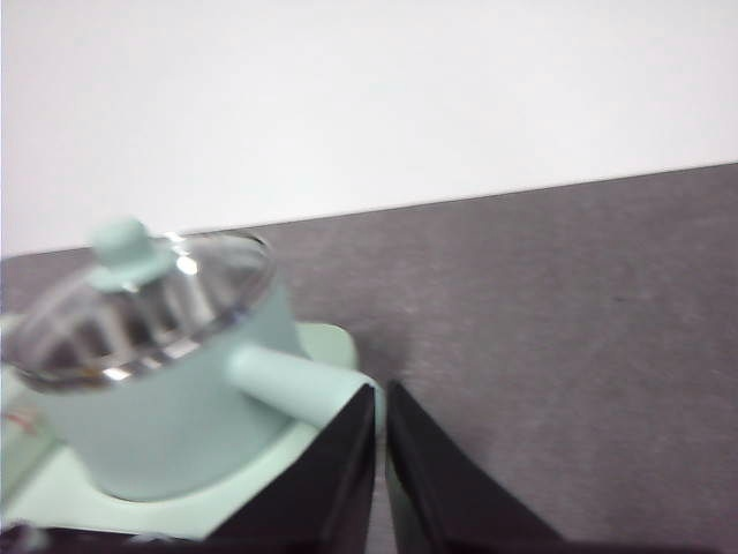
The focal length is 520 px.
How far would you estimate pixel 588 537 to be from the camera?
277 mm

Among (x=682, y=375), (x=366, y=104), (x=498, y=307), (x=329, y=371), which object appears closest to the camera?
(x=329, y=371)

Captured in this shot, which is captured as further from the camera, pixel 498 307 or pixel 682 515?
pixel 498 307

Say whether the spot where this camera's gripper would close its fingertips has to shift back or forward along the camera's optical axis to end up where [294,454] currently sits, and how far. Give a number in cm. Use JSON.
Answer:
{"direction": "forward", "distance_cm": 17.6}

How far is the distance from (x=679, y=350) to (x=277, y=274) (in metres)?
0.296

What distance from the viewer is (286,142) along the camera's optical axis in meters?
0.759

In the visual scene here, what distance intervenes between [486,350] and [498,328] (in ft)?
0.104

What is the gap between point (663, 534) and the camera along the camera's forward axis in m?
0.269

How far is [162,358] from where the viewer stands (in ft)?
0.836

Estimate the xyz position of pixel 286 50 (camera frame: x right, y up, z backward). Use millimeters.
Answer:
(-123, 302, -700)

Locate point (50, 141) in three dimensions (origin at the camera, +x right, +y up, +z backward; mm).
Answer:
(-523, 214, -833)

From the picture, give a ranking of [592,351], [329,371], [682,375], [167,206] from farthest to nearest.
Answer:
[167,206]
[592,351]
[682,375]
[329,371]

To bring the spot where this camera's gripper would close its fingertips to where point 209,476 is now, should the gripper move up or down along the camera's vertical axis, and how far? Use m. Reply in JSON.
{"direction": "down", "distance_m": 0.081}

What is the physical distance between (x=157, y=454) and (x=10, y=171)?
0.828 meters

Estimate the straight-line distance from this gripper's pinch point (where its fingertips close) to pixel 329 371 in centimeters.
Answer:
12.7

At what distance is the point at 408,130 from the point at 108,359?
549mm

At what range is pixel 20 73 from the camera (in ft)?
2.570

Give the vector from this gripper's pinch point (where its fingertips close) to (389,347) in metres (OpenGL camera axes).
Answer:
(0.009, -0.035, -0.338)

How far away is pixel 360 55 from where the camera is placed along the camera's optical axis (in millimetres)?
685

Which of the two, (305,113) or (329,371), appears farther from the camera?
(305,113)

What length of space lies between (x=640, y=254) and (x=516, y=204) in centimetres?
20.1

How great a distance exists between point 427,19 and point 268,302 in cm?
50.1

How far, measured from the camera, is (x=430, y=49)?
66.4 centimetres

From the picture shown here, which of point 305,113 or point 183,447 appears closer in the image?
point 183,447

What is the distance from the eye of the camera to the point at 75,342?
30.3 cm

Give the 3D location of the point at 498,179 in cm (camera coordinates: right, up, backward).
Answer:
(16.6, 13.2, -71.7)

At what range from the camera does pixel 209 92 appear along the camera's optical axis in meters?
0.747
